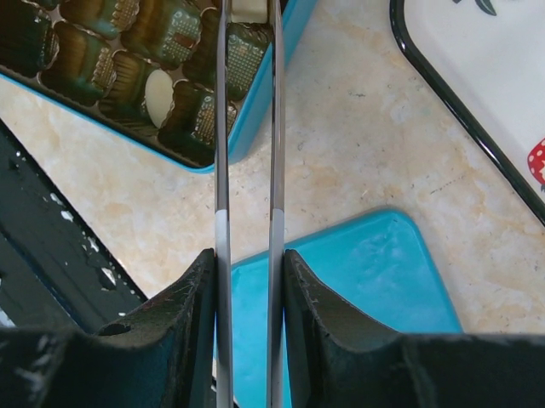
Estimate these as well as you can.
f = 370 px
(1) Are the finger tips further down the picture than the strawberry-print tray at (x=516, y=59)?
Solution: Yes.
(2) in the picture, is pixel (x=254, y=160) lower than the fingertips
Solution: No.
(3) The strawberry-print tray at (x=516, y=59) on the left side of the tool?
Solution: No.
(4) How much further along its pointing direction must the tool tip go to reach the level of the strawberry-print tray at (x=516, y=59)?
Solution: Approx. 5.4 in.
